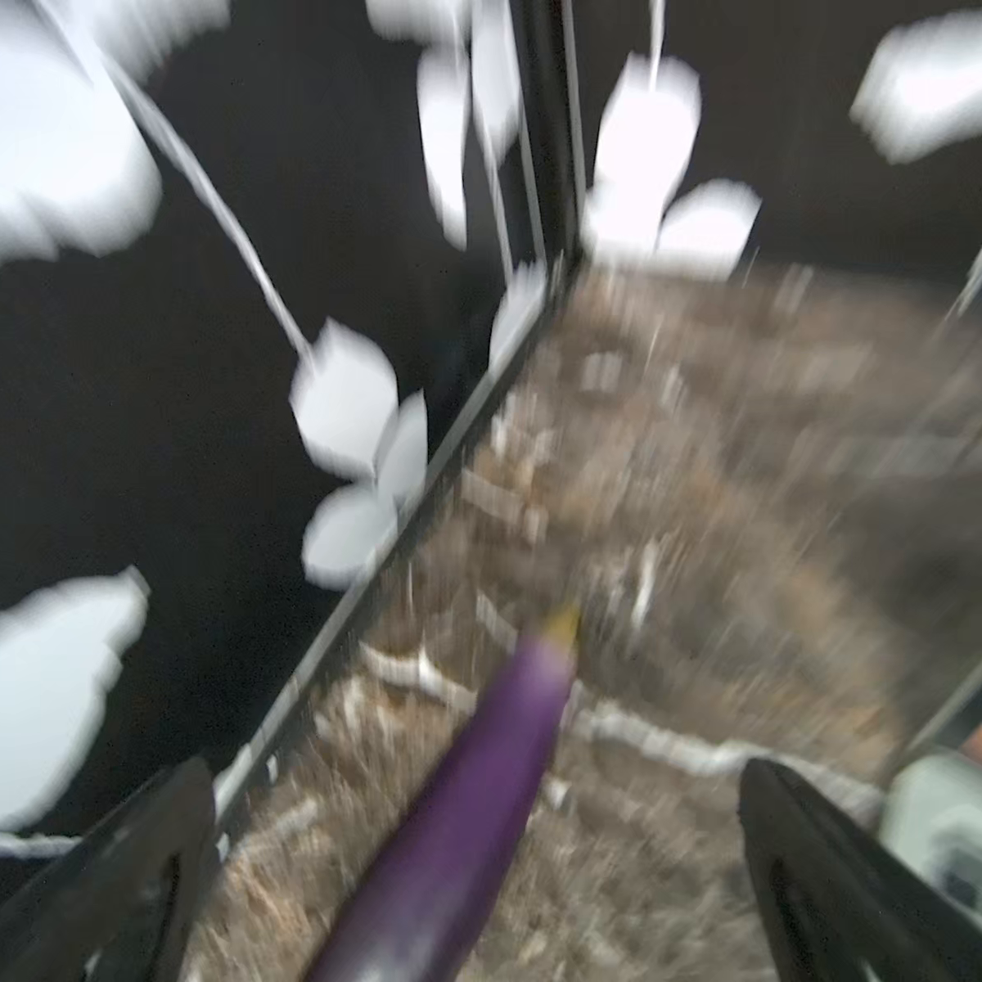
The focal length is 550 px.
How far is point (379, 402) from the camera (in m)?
0.376
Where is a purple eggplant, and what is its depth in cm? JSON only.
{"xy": [467, 816], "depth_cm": 22.4}
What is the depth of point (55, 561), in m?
0.228
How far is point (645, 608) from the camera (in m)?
0.292
